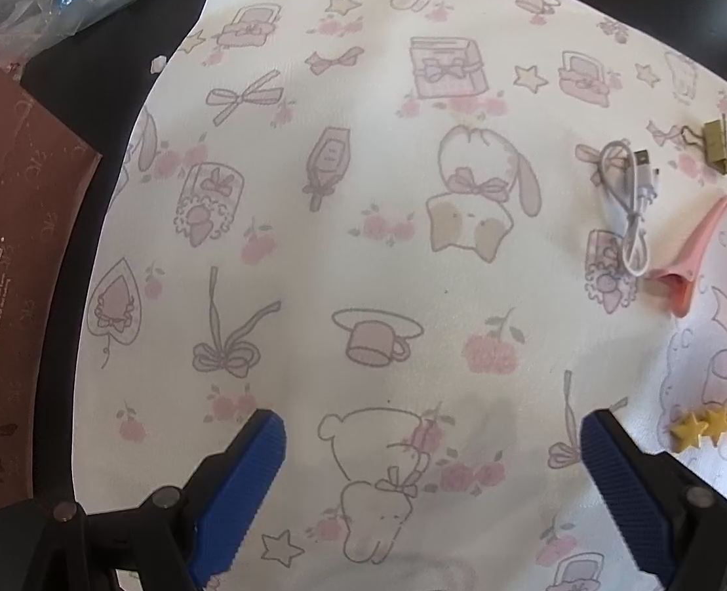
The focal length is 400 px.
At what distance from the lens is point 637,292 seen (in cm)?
15.7

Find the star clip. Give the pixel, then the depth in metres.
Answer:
(715, 423), 0.139 metres

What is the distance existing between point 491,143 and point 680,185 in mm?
114

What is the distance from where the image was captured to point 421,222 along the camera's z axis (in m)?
0.164

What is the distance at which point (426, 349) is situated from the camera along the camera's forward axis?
157 millimetres

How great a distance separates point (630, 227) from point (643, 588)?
0.651 ft

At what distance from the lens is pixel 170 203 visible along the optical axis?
16.9cm

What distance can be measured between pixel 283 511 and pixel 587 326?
0.154 meters

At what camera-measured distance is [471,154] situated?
0.548ft

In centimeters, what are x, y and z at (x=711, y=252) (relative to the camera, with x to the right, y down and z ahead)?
(18.8, -2.5, 15.9)

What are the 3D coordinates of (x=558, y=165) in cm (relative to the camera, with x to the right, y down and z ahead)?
(9.0, -6.2, 16.6)

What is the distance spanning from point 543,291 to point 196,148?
0.563ft

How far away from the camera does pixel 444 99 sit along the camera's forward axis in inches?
6.74

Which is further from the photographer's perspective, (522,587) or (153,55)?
(153,55)

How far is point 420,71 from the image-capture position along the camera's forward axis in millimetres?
174

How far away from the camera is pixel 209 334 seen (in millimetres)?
161
